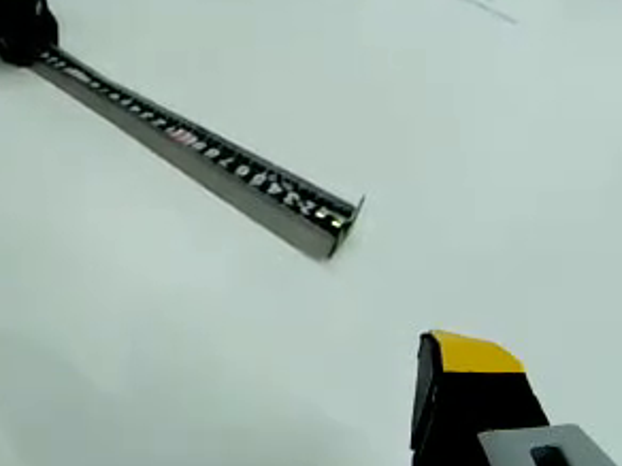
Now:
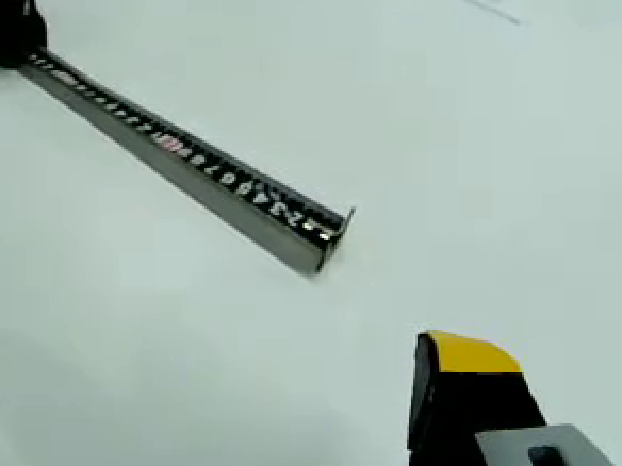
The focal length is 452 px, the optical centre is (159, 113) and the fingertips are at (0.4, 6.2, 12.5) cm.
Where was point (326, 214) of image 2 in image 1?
[338, 203]
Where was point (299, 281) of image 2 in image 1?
[312, 268]
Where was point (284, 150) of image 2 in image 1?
[294, 143]
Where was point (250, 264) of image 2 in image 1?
[262, 254]
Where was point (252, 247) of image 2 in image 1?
[266, 236]
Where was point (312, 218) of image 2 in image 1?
[324, 206]
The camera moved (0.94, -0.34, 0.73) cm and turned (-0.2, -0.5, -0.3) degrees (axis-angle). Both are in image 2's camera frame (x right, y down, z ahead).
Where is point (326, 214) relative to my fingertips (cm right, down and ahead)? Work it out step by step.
Match in image 1: (338, 203)
Lens distortion: too large to triangulate
Depth by eye ≈ 19.0 cm
Right of the camera ≈ 7.5 cm
Down from the camera ≈ 4.6 cm
Offset = (right, down, depth) - fingertips = (7.5, 4.6, 19.0) - (0.4, 6.2, 12.5) = (7.1, -1.6, 6.5) cm
Would the fingertips close on that exact spot? no
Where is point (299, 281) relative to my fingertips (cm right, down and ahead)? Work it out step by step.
Match in image 1: (312, 268)
Lens distortion: too large to triangulate
Depth by eye ≈ 17.4 cm
Right of the camera ≈ 5.9 cm
Down from the camera ≈ 7.1 cm
Offset = (right, down, depth) - fingertips = (5.9, 7.1, 17.4) - (0.4, 6.2, 12.5) = (5.5, 0.9, 4.9) cm
Would the fingertips close on that exact spot? no
